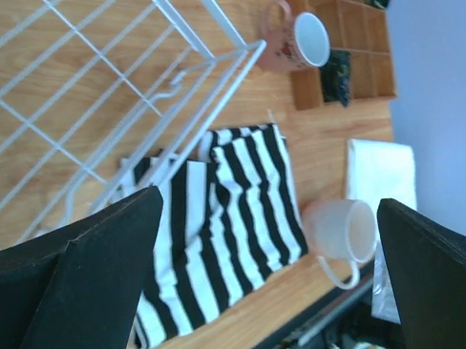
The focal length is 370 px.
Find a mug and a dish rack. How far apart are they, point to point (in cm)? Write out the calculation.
Mug: pixel (298, 44), depth ≈ 45.8 cm
Dish rack: pixel (169, 95), depth ≈ 39.0 cm
Gap in the image plane ≈ 15.8 cm
Depth gap = 45.8 - 39.0 = 6.8 cm
Straight-line distance = √(gap in the image plane² + depth gap²) = √(15.8² + 6.8²) = 17.2 cm
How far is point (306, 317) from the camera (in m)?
0.570
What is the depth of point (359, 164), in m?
0.678
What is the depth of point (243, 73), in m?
0.315
